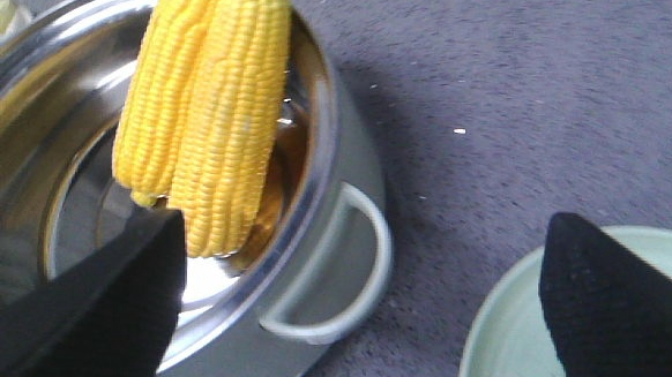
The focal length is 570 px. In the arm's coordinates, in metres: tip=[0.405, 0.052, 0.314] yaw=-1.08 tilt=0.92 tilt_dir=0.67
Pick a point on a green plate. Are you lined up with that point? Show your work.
Green plate: pixel (512, 367)
Where the gripper would land, going straight down: (461, 372)
Error right in the image ≈ 0.026 m
Error up in the image ≈ 0.004 m
Image right, in the arm's axes = (cos(yaw), sin(yaw)) = (cos(-1.08), sin(-1.08)) = (0.471, -0.882)
Image up, in the arm's axes = (-sin(yaw), cos(yaw)) = (0.882, 0.471)
Move = error right × image right + error up × image up = 0.026 × (0.471, -0.882) + 0.004 × (0.882, 0.471) = (0.016, -0.021) m
New position = tip + move = (0.405, 0.052) + (0.016, -0.021) = (0.421, 0.031) m
Distance to move = √(0.016² + (-0.021)²) = 0.026 m
Lined up (within 0.02 m)? 0.026 ≥ 0.02, so no
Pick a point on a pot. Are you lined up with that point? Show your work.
Pot: pixel (266, 309)
Where the gripper would land, going straight down: (461, 372)
Error right in the image ≈ -0.073 m
Error up in the image ≈ 0.014 m
Image right, in the arm's axes = (cos(yaw), sin(yaw)) = (cos(-1.08), sin(-1.08)) = (0.471, -0.882)
Image up, in the arm's axes = (-sin(yaw), cos(yaw)) = (0.882, 0.471)
Move = error right × image right + error up × image up = -0.073 × (0.471, -0.882) + 0.014 × (0.882, 0.471) = (-0.022, 0.071) m
New position = tip + move = (0.405, 0.052) + (-0.022, 0.071) = (0.383, 0.123) m
Distance to move = √((-0.022)² + 0.071²) = 0.074 m
Lined up (within 0.02 m)? 0.074 ≥ 0.02, so no
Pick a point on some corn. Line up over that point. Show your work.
Corn: pixel (155, 110)
Where the gripper would land, going straight down: (461, 372)
Error right in the image ≈ -0.154 m
Error up in the image ≈ 0.125 m
Image right, in the arm's axes = (cos(yaw), sin(yaw)) = (cos(-1.08), sin(-1.08)) = (0.471, -0.882)
Image up, in the arm's axes = (-sin(yaw), cos(yaw)) = (0.882, 0.471)
Move = error right × image right + error up × image up = -0.154 × (0.471, -0.882) + 0.125 × (0.882, 0.471) = (0.038, 0.195) m
New position = tip + move = (0.405, 0.052) + (0.038, 0.195) = (0.443, 0.247) m
Distance to move = √(0.038² + 0.195²) = 0.199 m
Lined up before moving (within 0.02 m)? 0.199 ≥ 0.02, so no
